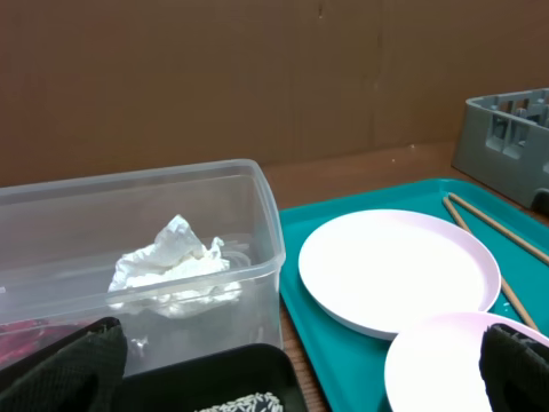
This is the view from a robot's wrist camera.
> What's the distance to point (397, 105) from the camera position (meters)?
~0.624 m
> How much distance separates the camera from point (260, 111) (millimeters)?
~579 mm
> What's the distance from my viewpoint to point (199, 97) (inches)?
~21.8 in
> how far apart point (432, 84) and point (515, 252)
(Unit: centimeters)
~35.9 cm
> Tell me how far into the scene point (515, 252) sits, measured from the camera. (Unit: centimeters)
~37.1 cm
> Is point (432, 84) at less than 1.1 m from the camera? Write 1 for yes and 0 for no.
1
